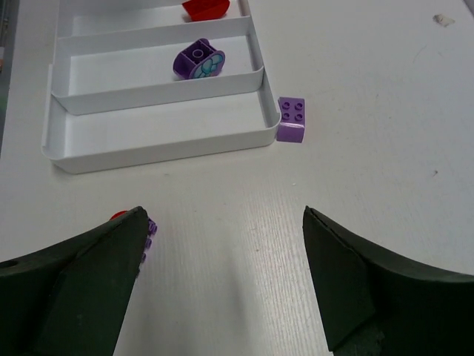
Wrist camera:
### Scanning the photo from its right edge to its left, does the centre come before or after the tray at (x=164, y=148)?
Before

### Quick one, camera's view: which side of the purple brick at (x=292, y=119) is farther from the gripper, left or right?
Right

### A stop to keep the purple brick at (x=292, y=119) from being shoved away by the gripper should go on which side of the purple brick at (x=292, y=119), right or left, in the camera's view?
Right

### The tray at (x=164, y=148) would fall on which page of a book spread, left or right, if the image is printed mirrored?
Right

